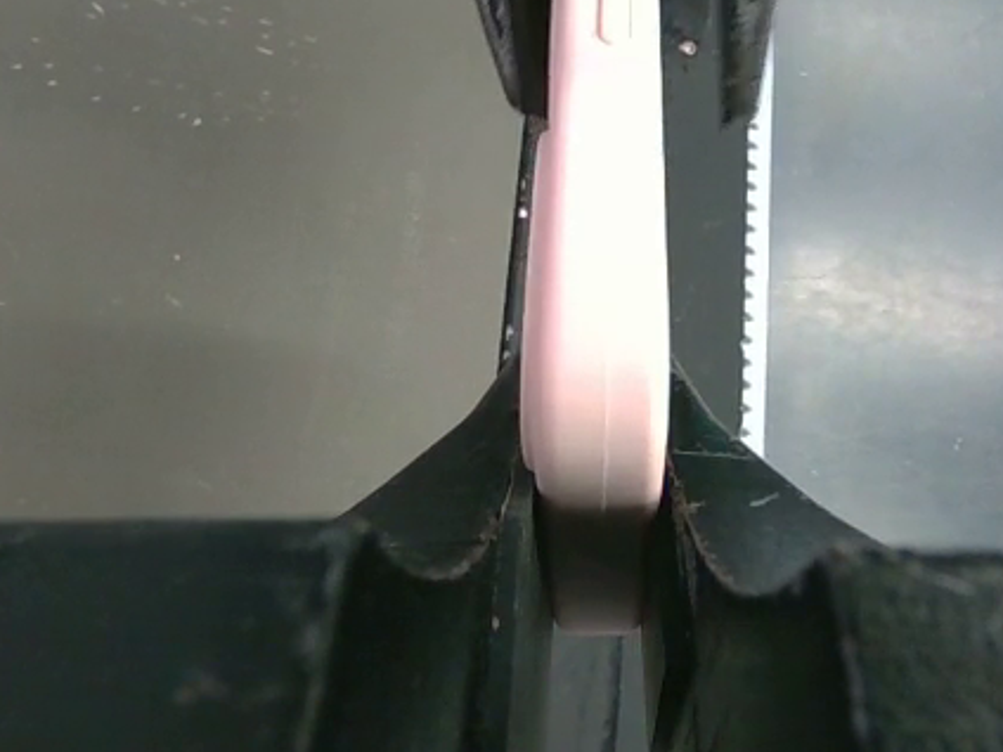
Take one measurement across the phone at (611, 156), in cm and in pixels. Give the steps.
Actual size ≈ 1.3 cm
Endpoints: (538, 156), (663, 156)
Size in pixels = 663 - 538 = 125 px
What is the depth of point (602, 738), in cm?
36.4
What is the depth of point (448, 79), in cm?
41.0
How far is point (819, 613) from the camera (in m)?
0.04
